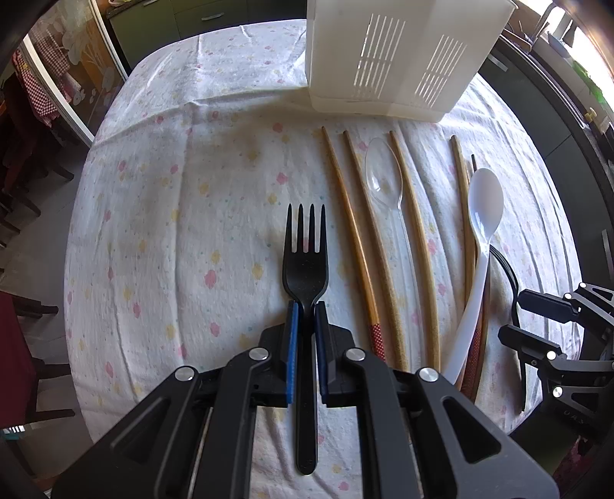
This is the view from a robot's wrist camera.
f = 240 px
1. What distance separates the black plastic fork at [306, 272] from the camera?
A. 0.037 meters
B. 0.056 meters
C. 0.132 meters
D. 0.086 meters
C. 0.132 meters
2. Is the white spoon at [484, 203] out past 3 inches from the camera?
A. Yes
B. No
A. Yes
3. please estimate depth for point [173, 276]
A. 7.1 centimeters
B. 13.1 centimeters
B. 13.1 centimeters
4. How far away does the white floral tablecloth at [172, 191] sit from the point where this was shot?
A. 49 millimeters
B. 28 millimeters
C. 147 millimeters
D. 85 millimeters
C. 147 millimeters
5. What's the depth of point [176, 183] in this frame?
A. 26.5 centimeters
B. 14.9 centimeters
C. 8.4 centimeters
B. 14.9 centimeters
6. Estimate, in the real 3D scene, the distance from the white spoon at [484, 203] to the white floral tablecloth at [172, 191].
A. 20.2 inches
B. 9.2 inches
B. 9.2 inches
